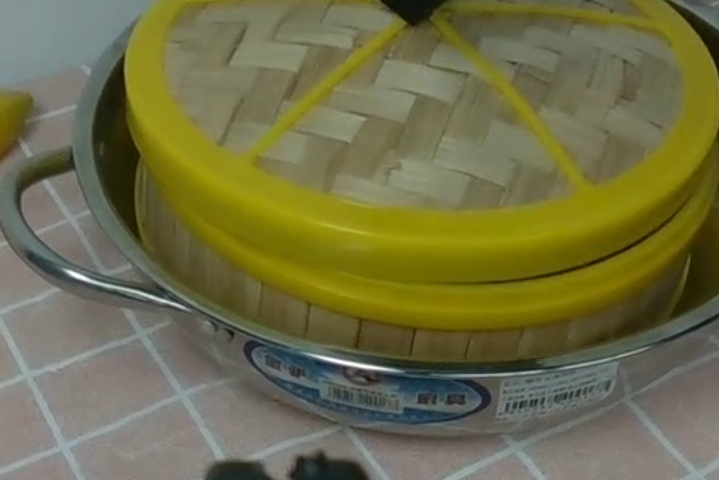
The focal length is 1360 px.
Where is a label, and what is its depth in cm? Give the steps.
Pixel: (406, 400)
Opposite edges: (257, 370), (477, 413)
Apparent span = sqrt((477 - 257)^2 + (413 - 370)^2) = 224 px
True span ≈ 7.3 cm
Depth = focal length * true span / apparent span = 1360 * 7.3 / 224 = 44.3 cm
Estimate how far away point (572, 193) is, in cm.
43.8
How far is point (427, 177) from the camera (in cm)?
44.2
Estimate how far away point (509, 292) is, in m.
0.43
